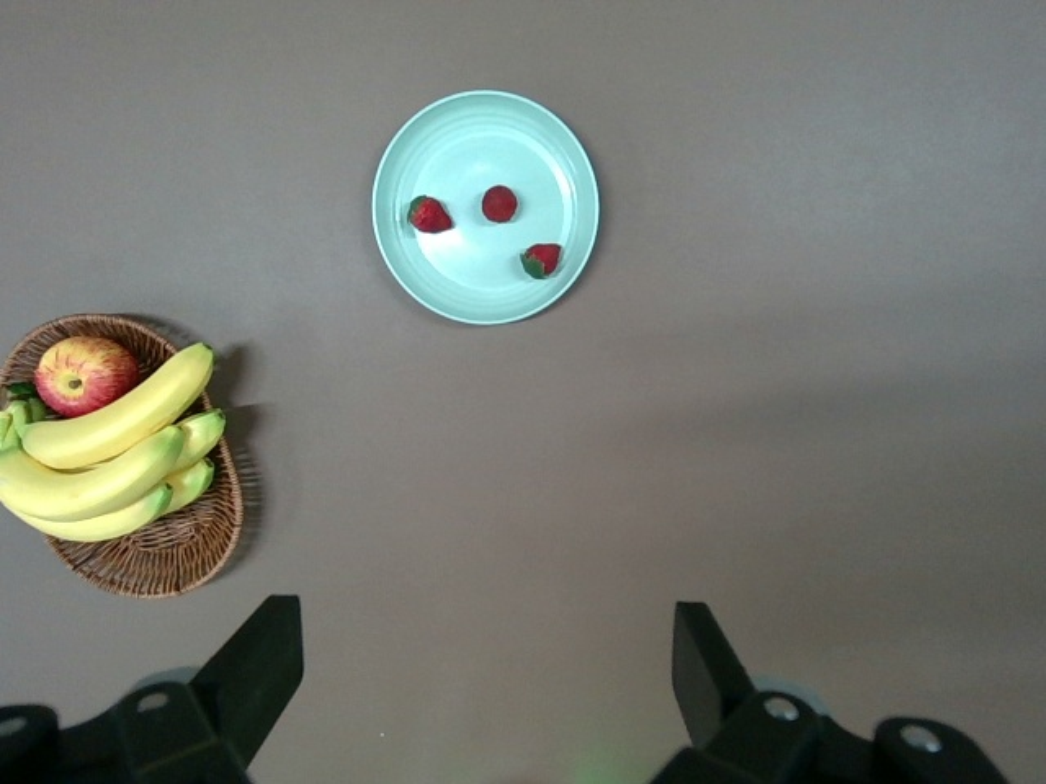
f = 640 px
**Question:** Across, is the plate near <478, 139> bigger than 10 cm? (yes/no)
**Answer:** yes

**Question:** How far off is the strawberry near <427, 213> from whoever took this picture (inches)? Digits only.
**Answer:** 21.6

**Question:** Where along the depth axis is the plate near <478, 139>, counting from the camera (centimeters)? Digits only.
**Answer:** 56.0

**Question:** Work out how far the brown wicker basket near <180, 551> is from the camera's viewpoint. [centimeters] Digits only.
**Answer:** 63.3

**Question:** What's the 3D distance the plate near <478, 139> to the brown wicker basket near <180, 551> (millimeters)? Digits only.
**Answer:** 496

